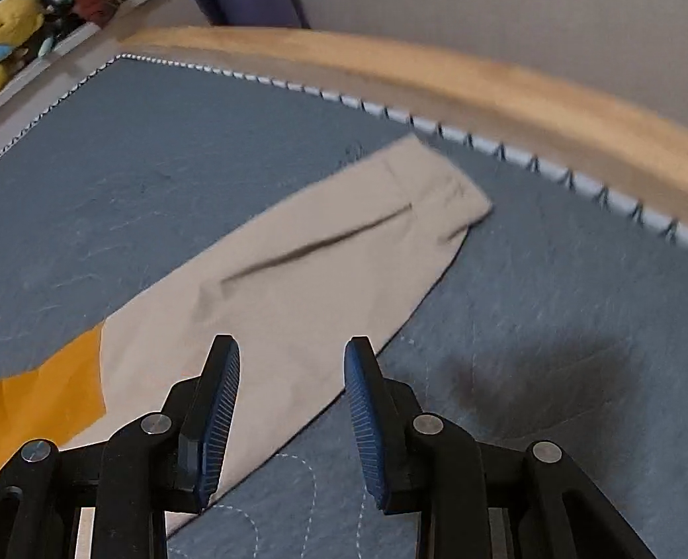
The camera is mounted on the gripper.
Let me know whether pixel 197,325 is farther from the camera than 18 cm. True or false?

true

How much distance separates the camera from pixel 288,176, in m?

0.375 m from the camera.

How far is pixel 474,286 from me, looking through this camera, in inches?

Around 10.6 in.

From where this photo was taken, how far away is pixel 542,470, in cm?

Its depth is about 7.1 cm.

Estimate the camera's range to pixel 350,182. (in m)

0.342 m or so.

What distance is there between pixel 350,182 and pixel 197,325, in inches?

Around 6.8 in, point to point.

